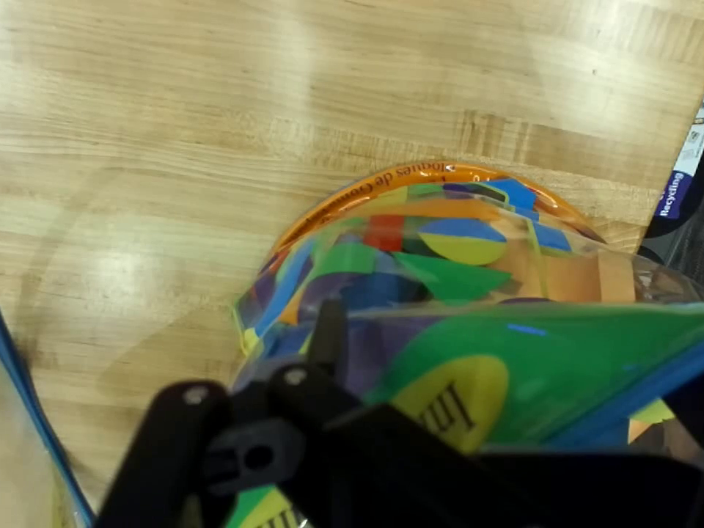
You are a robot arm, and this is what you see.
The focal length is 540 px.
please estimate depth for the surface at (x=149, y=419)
It's 102 millimetres away.
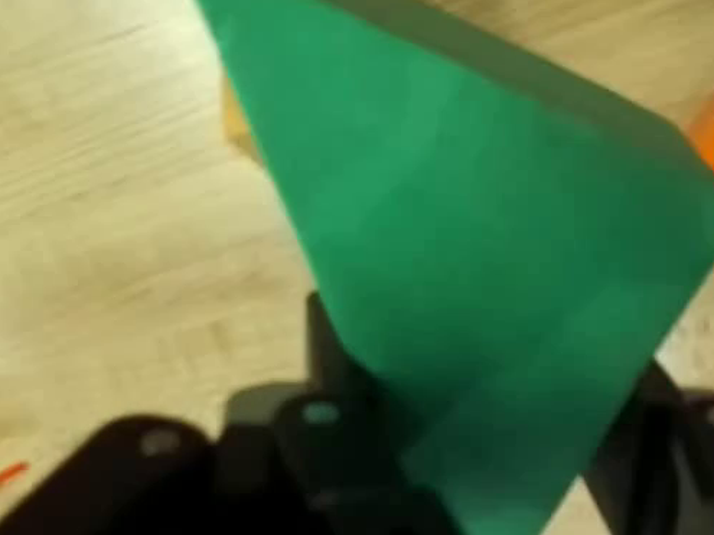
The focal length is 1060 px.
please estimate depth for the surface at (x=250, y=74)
It's 126 millimetres away.
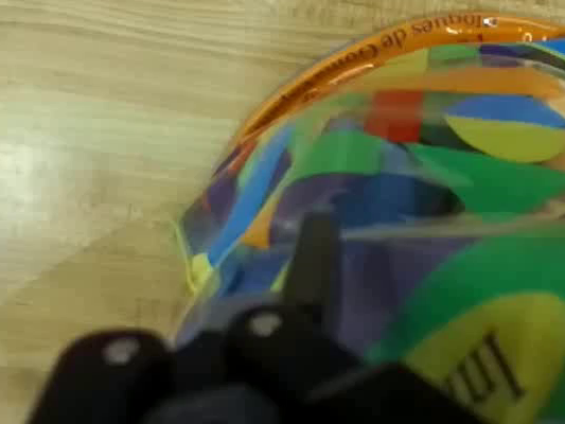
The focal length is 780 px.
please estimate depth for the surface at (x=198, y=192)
It's 381 millimetres away.
